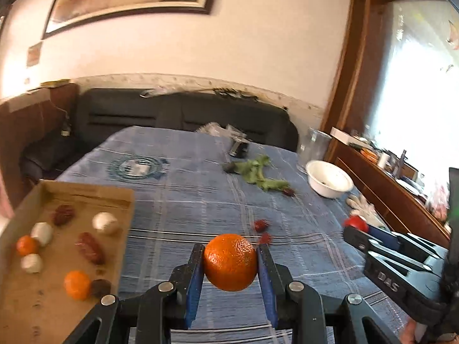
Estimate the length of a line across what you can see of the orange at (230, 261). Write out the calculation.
Actual size: about 3.4 cm
Endpoints: (230, 233), (230, 291)
Apparent size = 291 - 233 = 58 px
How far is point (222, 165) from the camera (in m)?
0.537
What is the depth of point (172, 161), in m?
0.498
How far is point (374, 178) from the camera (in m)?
0.768
